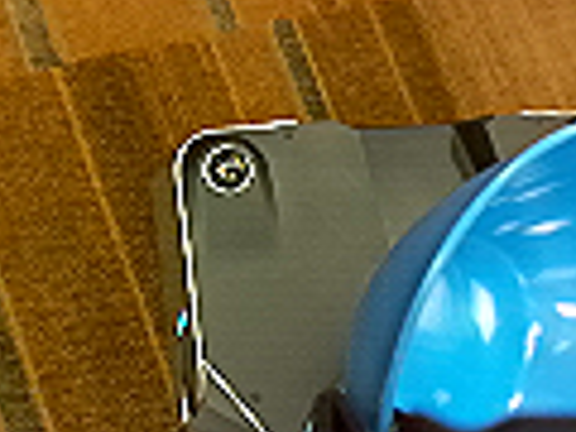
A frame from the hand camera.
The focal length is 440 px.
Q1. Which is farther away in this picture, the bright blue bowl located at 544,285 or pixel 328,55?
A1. pixel 328,55

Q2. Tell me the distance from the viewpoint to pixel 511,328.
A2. approx. 18.5 cm

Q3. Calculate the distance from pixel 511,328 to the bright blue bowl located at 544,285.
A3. approx. 2.3 cm

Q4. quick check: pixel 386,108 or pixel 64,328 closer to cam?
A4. pixel 64,328

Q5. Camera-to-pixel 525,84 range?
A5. approx. 105.1 cm

